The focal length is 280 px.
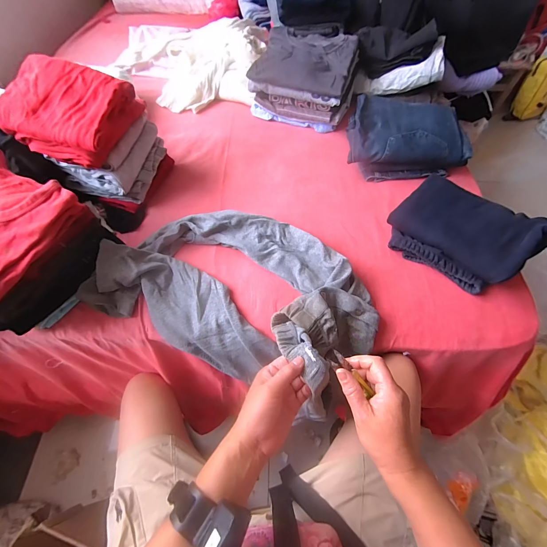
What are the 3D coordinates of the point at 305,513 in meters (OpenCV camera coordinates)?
(0.050, 0.376, 0.431)

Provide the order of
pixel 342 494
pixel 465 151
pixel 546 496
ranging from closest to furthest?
pixel 342 494, pixel 465 151, pixel 546 496

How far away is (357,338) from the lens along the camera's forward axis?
0.496m

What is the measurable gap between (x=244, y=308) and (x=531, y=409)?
1009 mm

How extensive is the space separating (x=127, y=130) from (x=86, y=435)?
96.6cm

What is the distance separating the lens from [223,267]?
57.9cm

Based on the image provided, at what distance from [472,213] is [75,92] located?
81.1 cm

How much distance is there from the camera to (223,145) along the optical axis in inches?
30.76

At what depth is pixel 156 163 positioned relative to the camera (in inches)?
25.88

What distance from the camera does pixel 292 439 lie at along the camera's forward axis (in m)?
0.925

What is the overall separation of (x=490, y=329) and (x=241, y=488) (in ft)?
1.663

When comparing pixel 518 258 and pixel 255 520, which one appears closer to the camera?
pixel 255 520

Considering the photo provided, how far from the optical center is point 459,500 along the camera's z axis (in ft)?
2.452

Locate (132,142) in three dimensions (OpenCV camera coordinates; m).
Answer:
(-0.318, -0.296, 0.621)

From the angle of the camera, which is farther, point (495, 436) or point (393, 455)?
point (495, 436)

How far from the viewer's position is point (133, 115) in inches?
23.12

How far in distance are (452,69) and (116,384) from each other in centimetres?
176.7

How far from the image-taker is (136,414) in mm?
522

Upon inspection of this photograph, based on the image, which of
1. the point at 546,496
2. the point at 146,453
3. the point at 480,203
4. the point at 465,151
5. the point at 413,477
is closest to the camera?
the point at 413,477

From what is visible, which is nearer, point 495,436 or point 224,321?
point 224,321

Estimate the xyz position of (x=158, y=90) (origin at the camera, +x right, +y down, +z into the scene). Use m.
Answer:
(-0.373, -0.596, 0.897)

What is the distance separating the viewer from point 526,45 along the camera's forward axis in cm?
161.1

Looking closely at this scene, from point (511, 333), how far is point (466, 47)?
137.7 centimetres
